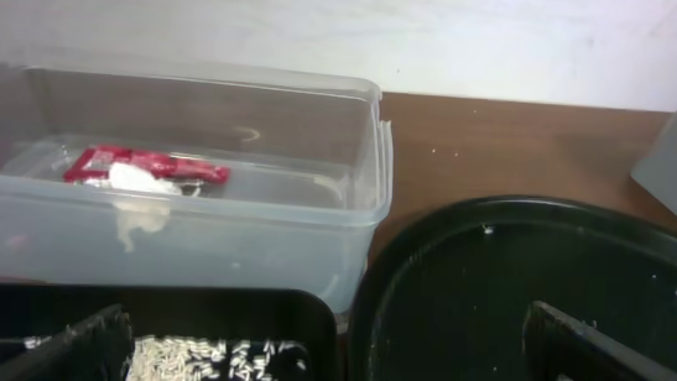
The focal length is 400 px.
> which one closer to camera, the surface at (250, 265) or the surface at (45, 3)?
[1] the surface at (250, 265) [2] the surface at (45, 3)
[1]
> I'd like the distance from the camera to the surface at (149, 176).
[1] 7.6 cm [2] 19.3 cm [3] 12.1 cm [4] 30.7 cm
[4]
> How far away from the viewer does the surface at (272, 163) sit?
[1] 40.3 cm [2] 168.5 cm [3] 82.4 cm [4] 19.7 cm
[1]
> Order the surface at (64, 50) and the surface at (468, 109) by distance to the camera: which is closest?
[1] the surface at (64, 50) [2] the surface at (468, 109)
[1]
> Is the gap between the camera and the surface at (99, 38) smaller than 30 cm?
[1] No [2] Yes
[1]
